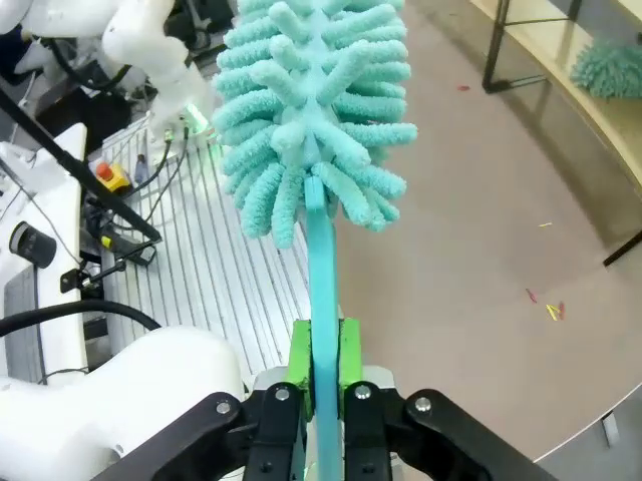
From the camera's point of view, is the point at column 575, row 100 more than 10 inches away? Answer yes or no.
Yes.

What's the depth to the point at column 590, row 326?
17.0 inches.

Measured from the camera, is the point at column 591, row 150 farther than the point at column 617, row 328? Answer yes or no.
Yes.

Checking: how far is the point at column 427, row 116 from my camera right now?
24.4 inches.

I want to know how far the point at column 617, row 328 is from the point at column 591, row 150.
13.2 inches.

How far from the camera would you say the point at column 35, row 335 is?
24.7 inches.

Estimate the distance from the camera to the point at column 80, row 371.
23.2 inches.

